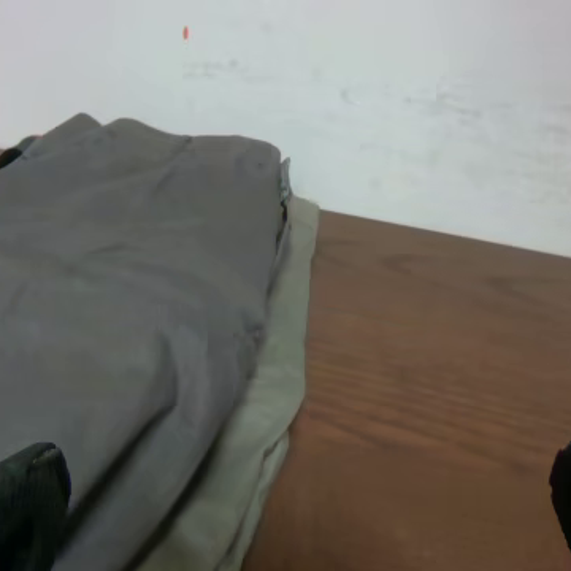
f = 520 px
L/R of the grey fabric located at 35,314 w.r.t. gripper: left
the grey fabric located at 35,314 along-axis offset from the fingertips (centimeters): 14.8
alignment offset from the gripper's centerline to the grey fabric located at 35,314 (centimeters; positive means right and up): -13.6, -5.1
